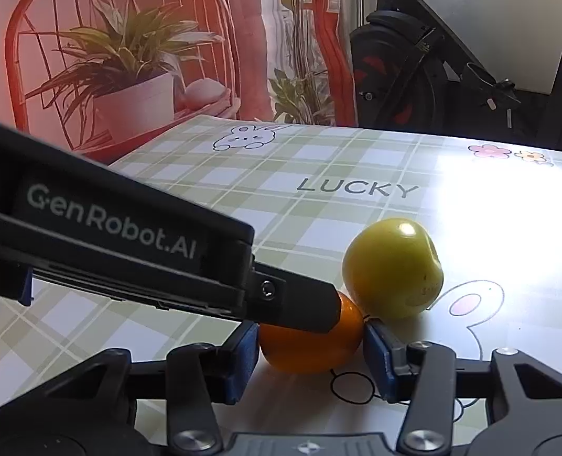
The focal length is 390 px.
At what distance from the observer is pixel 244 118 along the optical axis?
756 millimetres

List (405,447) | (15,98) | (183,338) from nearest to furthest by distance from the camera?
(405,447), (183,338), (15,98)

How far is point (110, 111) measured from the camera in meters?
0.555

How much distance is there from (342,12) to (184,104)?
2.125 feet

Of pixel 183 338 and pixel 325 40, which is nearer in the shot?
pixel 183 338

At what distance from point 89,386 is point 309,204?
22.1 cm

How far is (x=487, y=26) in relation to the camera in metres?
1.007

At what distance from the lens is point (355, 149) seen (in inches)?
13.92

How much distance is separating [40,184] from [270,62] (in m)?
0.814

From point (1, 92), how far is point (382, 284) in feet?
1.844

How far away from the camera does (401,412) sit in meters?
0.137

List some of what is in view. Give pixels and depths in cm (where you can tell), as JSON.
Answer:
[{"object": "apple", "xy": [393, 269], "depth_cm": 15.7}, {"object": "orange", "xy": [312, 347], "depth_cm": 12.8}, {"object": "exercise bike", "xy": [469, 59]}, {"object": "potted plant", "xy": [128, 70], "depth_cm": 55.0}]

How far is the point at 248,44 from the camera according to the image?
2.311ft

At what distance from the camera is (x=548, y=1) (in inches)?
31.29

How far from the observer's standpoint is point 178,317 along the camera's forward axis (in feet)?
0.676

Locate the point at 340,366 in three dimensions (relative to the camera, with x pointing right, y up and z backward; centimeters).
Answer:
(2.5, -6.0, -16.1)

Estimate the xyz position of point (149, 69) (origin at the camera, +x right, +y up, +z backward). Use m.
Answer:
(-0.215, 0.254, -0.570)

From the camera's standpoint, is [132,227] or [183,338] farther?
[183,338]
